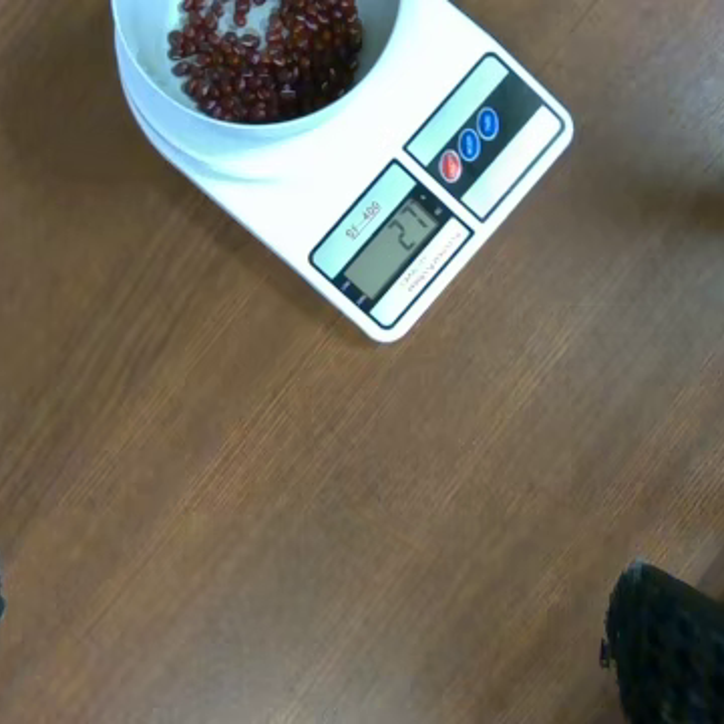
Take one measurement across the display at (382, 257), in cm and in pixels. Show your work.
Real size ~ 5.1 cm
Edges: (359, 286), (424, 210)
Size in the image = sqrt((424 - 359)**2 + (286 - 210)**2) = 100 px
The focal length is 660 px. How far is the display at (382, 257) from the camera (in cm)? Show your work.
Depth = focal length * real size / size in the image = 660 * 5.1 / 100 = 33.7 cm
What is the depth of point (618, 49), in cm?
35.0
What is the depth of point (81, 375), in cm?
34.6
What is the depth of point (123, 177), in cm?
35.0
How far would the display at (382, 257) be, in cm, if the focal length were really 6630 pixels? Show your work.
Depth = focal length * real size / size in the image = 6630 * 5.1 / 100 = 338.1 cm
